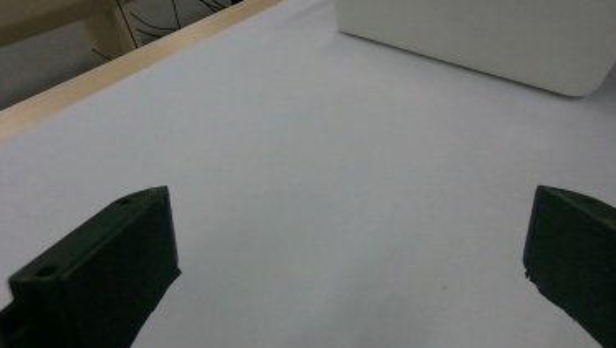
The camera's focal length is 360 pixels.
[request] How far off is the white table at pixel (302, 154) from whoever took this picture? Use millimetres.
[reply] 275
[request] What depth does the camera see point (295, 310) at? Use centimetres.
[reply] 19.0
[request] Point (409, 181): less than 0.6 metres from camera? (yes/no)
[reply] yes
